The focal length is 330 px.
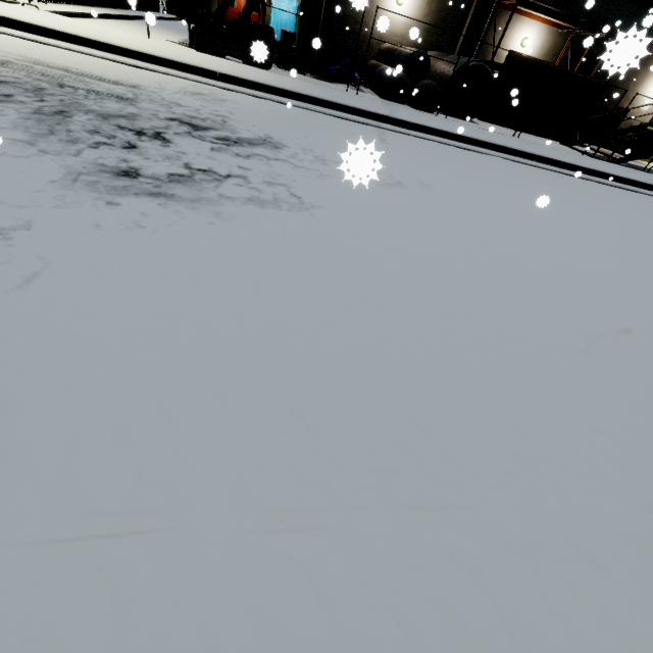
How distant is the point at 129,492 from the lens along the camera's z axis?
1.25m

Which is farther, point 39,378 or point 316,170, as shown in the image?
point 316,170

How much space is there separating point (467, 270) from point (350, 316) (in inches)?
67.1

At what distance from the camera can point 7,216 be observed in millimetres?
2312

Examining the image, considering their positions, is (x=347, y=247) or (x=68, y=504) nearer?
(x=68, y=504)

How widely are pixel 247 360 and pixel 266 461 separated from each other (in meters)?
0.59

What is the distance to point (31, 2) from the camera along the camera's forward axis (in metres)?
9.47

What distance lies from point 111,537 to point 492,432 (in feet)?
6.09

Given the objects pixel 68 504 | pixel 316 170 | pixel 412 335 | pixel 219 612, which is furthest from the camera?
pixel 316 170

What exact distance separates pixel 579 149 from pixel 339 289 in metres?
18.8

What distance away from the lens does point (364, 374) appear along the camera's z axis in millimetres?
1959

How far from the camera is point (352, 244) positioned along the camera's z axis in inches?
127

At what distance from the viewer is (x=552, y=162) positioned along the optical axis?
388 inches

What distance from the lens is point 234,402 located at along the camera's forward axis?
1634 mm

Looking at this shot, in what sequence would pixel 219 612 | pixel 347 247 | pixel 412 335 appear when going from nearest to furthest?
pixel 219 612 → pixel 412 335 → pixel 347 247

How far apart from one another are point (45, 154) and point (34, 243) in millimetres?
1694

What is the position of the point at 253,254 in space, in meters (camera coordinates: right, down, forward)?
(-0.60, -0.59, 2.69)

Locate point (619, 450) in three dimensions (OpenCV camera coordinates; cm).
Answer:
(178, 75, 198)

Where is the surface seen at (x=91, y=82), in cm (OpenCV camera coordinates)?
(-399, -415, 554)

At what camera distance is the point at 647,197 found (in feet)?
33.1

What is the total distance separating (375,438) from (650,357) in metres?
2.91

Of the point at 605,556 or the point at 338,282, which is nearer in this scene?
the point at 605,556

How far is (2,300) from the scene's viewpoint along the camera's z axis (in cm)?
177
